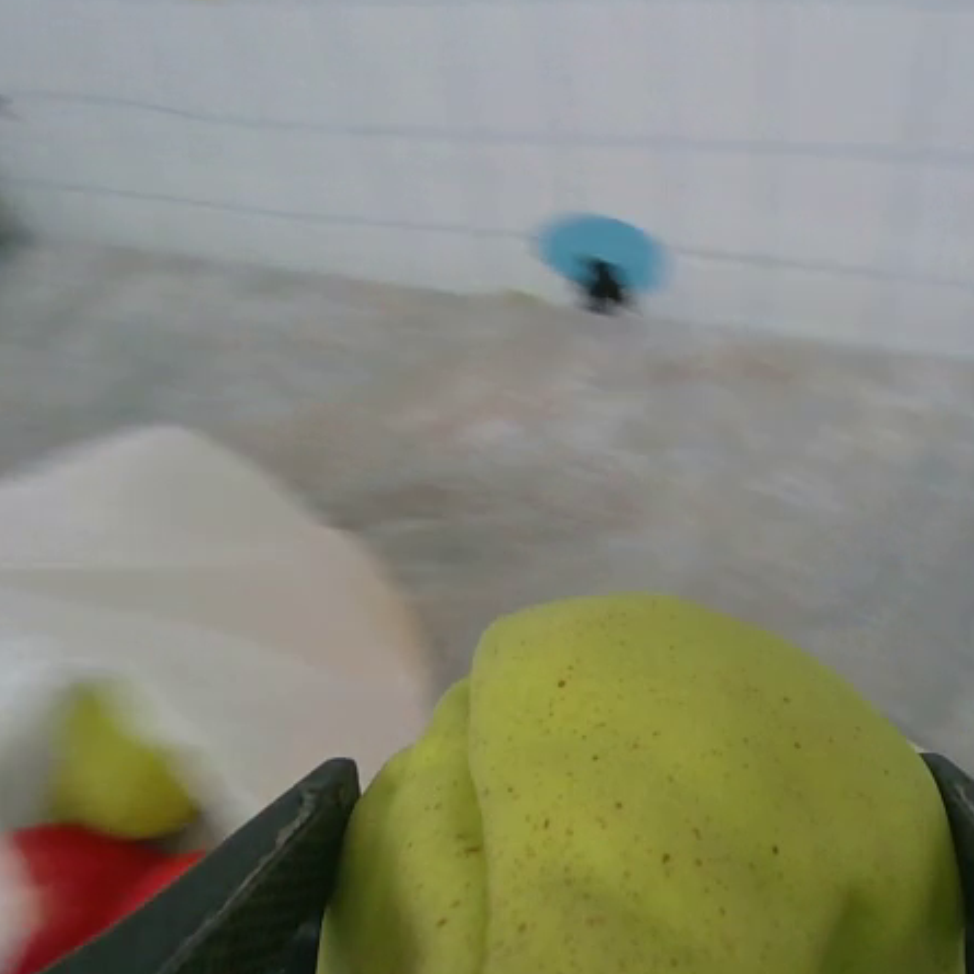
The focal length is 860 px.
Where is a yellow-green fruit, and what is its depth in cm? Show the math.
Pixel: (114, 784)
Opposite edges: (55, 746), (178, 777)
Size in pixels = √((178 - 55)² + (777 - 746)²) = 127 px
Actual size ≈ 4.9 cm
Distance = focal length · actual size / size in pixels = 860 · 4.9 / 127 = 33.2 cm
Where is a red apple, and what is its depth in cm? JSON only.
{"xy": [79, 867], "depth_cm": 32.4}
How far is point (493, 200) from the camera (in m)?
0.568
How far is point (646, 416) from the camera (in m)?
0.510
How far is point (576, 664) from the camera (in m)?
0.083
